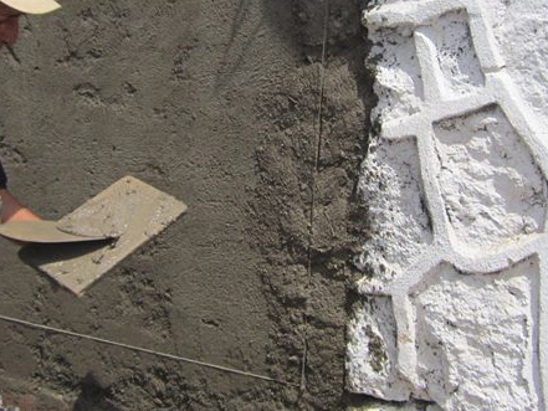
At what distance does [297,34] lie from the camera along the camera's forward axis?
2605mm

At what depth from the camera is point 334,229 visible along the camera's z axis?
259cm

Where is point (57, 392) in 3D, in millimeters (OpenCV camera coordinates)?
(-699, 603, 3172)

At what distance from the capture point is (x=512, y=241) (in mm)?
2281

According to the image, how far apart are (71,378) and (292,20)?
4.49 feet

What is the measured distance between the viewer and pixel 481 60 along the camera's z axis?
2266 millimetres

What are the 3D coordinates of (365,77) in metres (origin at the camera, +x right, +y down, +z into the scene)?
(0.24, -0.33, 2.50)

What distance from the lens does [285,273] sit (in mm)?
2692

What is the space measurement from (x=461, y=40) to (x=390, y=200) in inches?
17.3

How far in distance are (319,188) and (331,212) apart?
0.24 ft

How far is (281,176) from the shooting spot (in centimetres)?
268

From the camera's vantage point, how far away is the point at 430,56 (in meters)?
2.36

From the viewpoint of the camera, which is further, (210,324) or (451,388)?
(210,324)

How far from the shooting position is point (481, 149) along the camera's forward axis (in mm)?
2305

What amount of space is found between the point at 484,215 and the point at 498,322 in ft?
0.81

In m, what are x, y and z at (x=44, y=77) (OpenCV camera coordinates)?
(-0.74, -0.41, 3.08)

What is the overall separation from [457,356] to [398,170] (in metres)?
0.47

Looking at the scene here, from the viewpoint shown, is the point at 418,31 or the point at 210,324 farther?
the point at 210,324

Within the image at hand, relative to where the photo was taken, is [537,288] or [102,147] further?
[102,147]

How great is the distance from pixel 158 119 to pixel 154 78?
123 mm

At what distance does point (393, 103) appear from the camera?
2443mm
